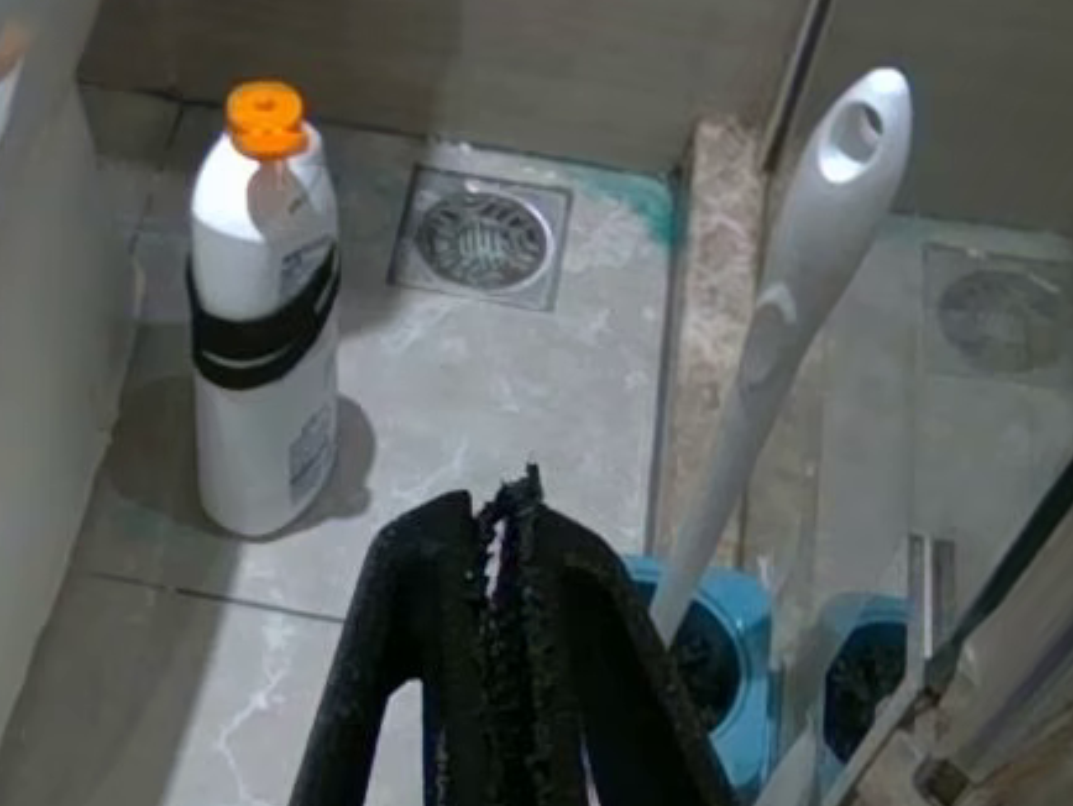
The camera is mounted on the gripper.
the cleaner - width	68 mm
Distance (the floor drain, the cleaner)	304 mm
closer one (the cleaner, the floor drain)	the cleaner
